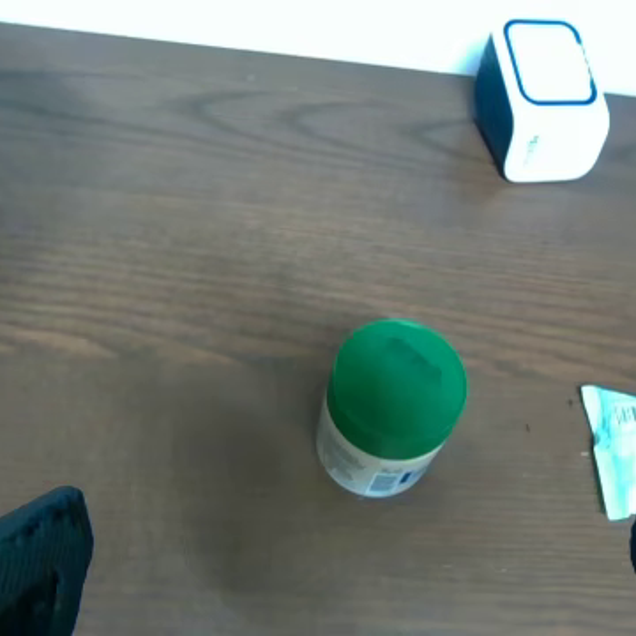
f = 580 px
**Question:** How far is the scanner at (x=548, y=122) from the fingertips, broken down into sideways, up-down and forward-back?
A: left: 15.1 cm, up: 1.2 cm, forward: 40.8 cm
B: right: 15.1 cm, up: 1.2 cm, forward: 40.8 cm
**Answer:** B: right: 15.1 cm, up: 1.2 cm, forward: 40.8 cm

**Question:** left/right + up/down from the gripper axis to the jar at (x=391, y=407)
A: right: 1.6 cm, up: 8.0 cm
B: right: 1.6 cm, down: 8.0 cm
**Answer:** B: right: 1.6 cm, down: 8.0 cm

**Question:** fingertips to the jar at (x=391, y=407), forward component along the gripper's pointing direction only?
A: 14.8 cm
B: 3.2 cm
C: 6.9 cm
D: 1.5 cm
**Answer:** A: 14.8 cm

